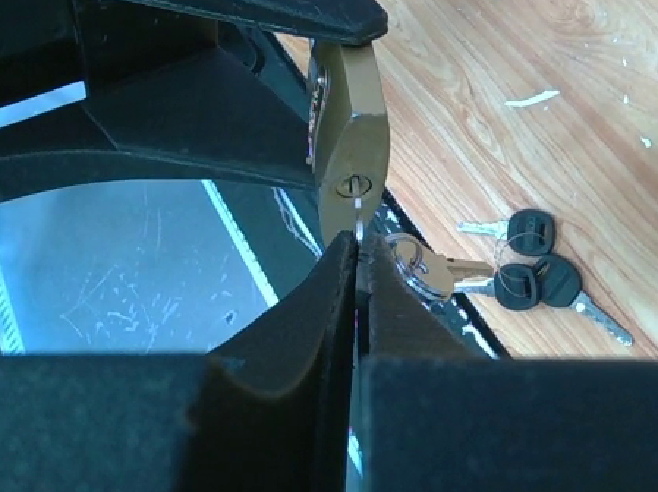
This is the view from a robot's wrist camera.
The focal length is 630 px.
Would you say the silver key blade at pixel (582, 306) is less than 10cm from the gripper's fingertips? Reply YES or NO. NO
